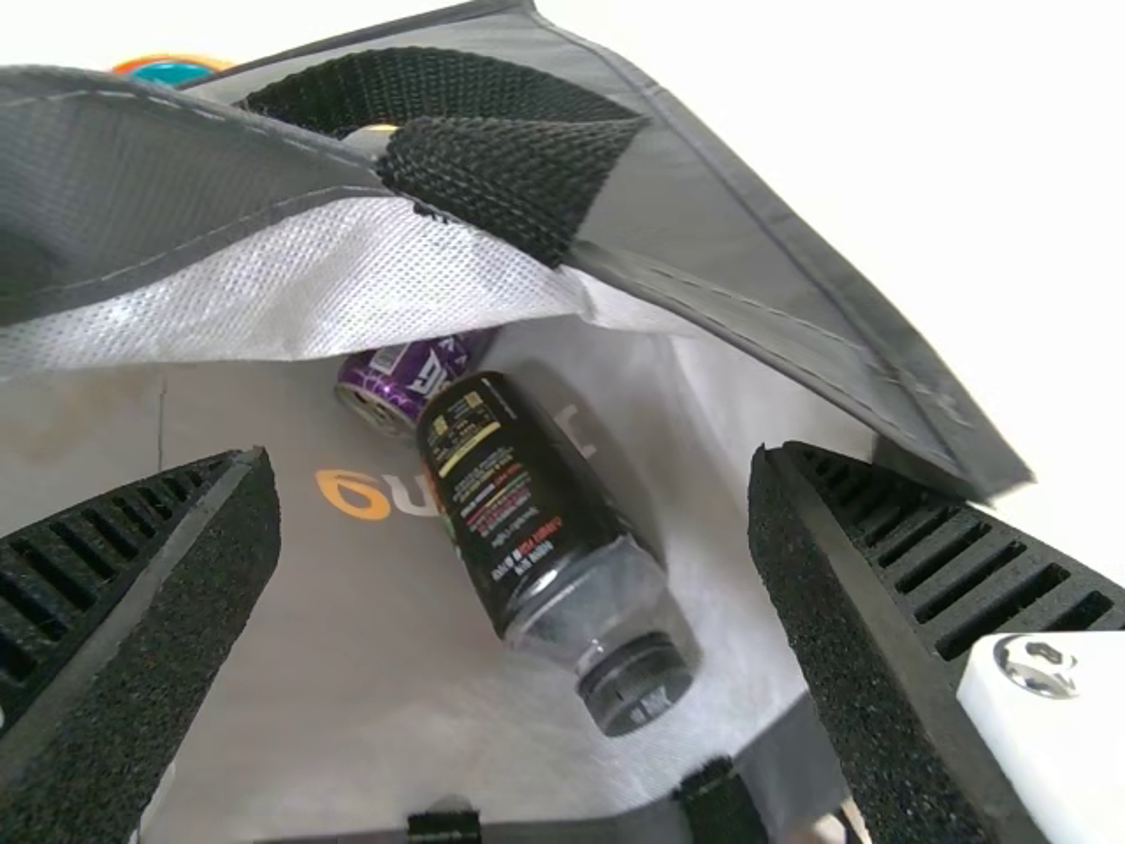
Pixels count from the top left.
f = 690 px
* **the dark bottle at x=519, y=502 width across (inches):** 2.4
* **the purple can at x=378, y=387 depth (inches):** 12.9
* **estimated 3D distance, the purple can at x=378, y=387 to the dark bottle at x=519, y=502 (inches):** 4.1
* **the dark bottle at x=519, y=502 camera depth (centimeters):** 26.9
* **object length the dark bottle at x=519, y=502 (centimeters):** 16.3
